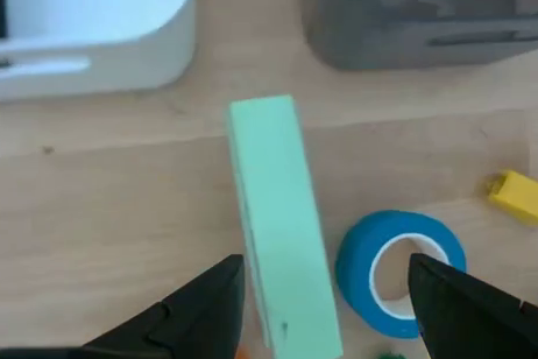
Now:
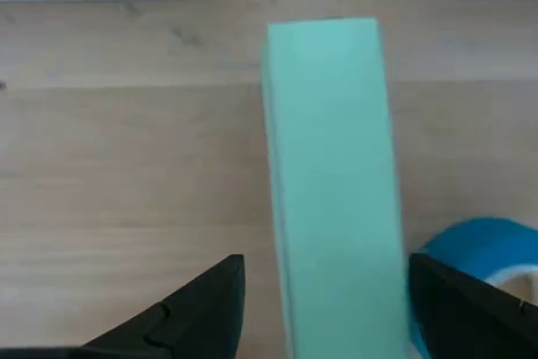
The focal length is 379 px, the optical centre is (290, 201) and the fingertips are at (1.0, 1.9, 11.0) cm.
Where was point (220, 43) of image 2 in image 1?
[198, 112]
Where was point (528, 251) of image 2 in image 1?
[407, 225]
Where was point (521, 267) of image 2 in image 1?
[403, 235]
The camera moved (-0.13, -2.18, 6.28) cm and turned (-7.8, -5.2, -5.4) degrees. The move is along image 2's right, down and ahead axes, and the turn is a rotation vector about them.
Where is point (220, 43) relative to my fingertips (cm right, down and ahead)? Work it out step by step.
Same point in image 1: (198, 112)
Lens distortion: small
Without the rotation = (198, 112) rotated by (7.8, 5.2, 5.4) degrees = (242, 50)
Shift in x = 242 − 220 = 22 px
Pixels from centre = 242 − 290 = -48 px
Depth = (focal length × move right − pixels from centre × move ahead) / shift = (379 × (-0.13) − (-48) × 6.28) / 22 = (-49.27 − (-301.44)) / 22 = 252.17 / 22 = 11.5 cm
Right of the camera = (x − centre x) × depth / focal length = (220 − 290) × 11.5 / 379 = -2.1 cm
Down from the camera = (y − centre y) × depth / focal length = (43 − 201) × 11.5 / 379 = -4.8 cm
From the fingertips = (right, down, depth) − fingertips = (-2.1, -4.8, 11.5) − (1.0, 1.9, 11.0) = (-3.1, -6.7, 0.5) cm
Would the fingertips close on that exact spot? no
